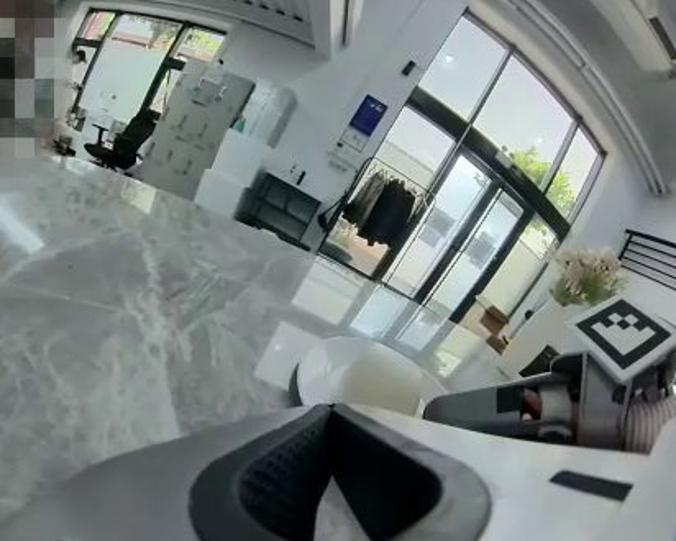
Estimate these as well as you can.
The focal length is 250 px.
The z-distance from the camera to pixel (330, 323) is 1.0 feet.
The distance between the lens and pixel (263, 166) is 8.4 feet.
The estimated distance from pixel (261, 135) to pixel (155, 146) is 4.2 feet.
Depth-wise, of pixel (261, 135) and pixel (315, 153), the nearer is pixel (261, 135).
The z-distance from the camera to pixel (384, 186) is 9.1 feet.
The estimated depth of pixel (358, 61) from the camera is 8.3 feet.
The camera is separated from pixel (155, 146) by 7.6 feet.
